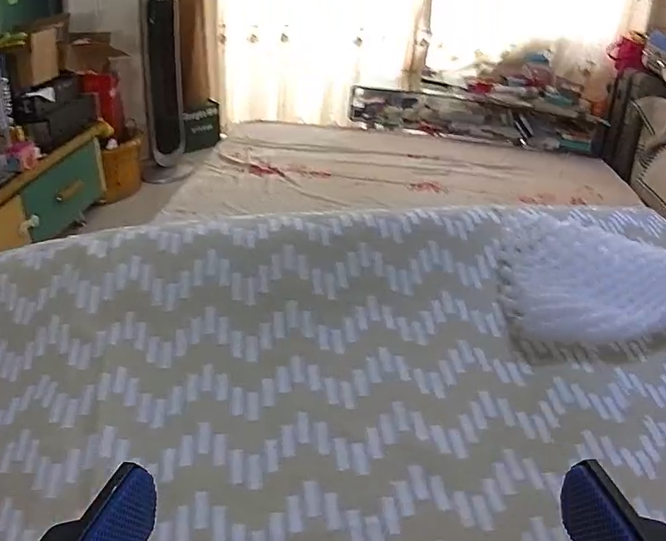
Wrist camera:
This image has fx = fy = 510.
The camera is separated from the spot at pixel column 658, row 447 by 19.1 cm.
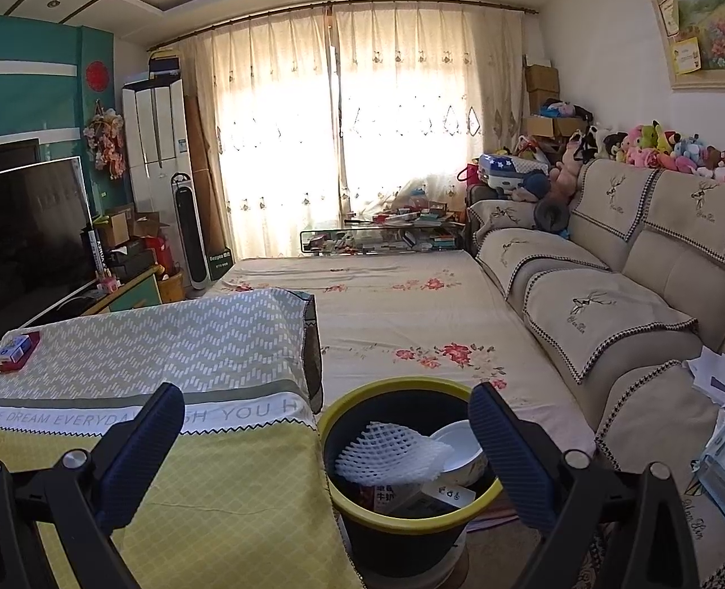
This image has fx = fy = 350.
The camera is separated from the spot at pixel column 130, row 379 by 39.1 cm.
